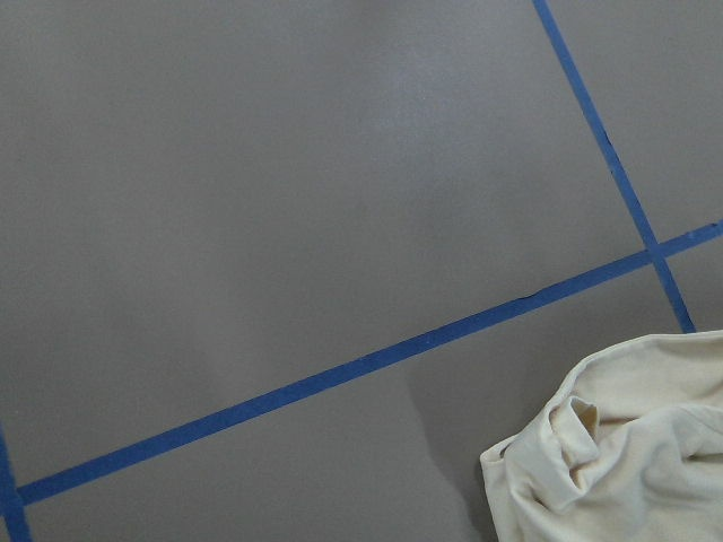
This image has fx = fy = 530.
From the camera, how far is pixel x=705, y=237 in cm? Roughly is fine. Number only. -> 35
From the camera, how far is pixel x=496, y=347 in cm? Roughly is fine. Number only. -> 32
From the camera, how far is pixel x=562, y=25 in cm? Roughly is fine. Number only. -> 36
